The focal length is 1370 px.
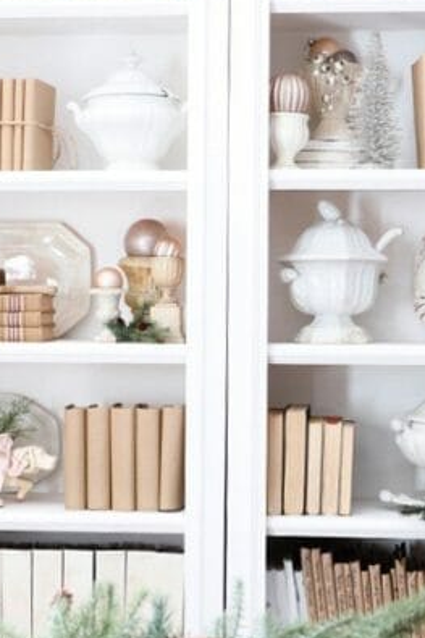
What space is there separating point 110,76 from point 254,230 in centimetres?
51

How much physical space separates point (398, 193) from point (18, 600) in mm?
1320

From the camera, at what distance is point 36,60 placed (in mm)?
3410

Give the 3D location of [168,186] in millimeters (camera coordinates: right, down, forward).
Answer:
(-97, -293, 3068)

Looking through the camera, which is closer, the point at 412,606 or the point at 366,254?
the point at 412,606

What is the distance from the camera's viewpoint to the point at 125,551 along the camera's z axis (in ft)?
10.3

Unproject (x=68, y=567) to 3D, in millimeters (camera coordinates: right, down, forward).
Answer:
(-331, 572, 3137)

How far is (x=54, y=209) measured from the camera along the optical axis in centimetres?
341

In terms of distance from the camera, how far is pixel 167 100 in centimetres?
314

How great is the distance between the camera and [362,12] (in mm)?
3067

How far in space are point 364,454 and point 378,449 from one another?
4cm

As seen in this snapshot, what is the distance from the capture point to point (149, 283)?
3.20 metres

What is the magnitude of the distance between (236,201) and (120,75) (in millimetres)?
396

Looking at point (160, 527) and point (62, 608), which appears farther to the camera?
point (160, 527)

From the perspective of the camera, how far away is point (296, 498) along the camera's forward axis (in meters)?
3.09

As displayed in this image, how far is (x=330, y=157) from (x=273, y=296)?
16.0 inches

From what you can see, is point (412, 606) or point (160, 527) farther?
point (160, 527)

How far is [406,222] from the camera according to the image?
3335 mm

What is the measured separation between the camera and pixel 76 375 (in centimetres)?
342

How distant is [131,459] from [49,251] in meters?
0.60

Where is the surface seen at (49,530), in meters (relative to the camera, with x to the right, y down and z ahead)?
(-0.39, 0.50, 3.25)
